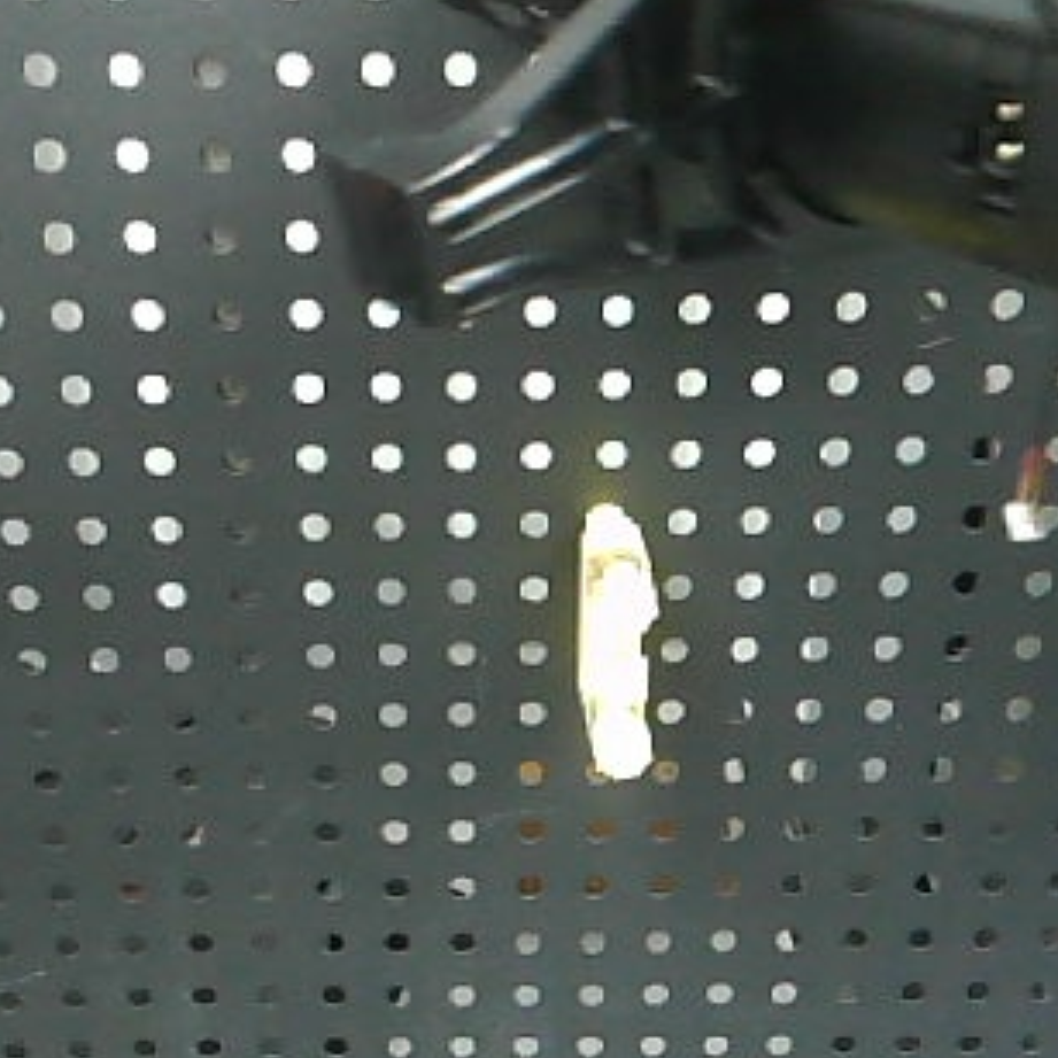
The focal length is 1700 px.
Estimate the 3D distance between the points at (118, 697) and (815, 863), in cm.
16.7
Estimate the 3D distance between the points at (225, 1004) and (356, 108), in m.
0.217
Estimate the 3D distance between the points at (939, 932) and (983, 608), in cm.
8.7
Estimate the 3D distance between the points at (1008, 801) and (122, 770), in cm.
20.5
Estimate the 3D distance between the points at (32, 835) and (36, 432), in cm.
10.0
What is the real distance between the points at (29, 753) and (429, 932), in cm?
10.4
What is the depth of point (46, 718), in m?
0.379
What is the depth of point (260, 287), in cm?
33.9
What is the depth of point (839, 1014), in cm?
42.2
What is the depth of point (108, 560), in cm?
36.3
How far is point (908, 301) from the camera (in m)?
0.343
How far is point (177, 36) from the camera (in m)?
0.318
